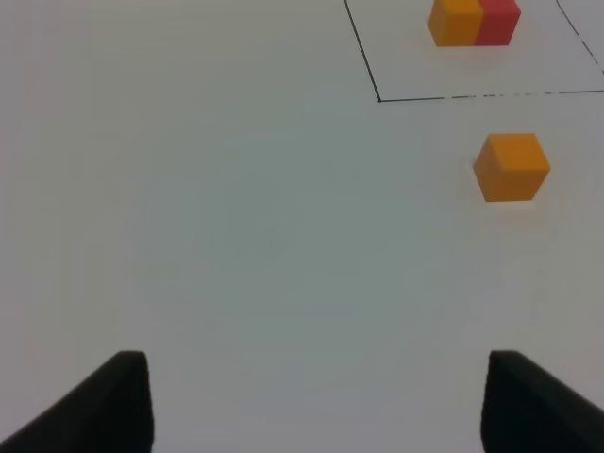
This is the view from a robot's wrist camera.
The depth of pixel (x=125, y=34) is 22.8 in.
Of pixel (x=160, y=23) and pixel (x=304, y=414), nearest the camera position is pixel (x=304, y=414).
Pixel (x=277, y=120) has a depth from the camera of 20.6 in.
